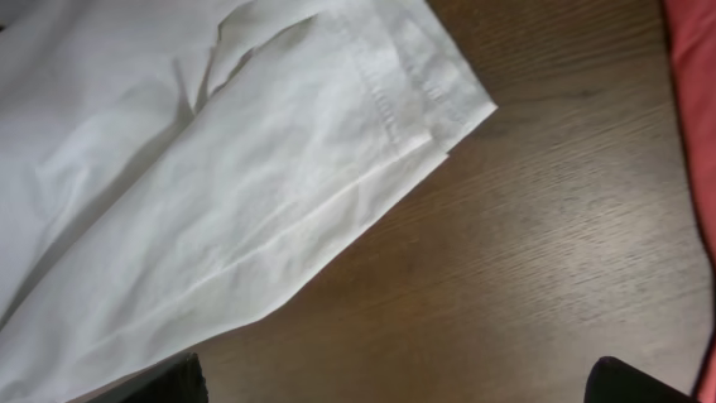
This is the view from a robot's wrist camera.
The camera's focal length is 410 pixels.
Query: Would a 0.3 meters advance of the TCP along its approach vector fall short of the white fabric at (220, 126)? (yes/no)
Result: no
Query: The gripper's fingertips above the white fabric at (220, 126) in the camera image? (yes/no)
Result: no
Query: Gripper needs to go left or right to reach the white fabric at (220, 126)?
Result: left
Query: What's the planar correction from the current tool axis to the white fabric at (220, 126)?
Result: 0.092 meters left, 0.030 meters up
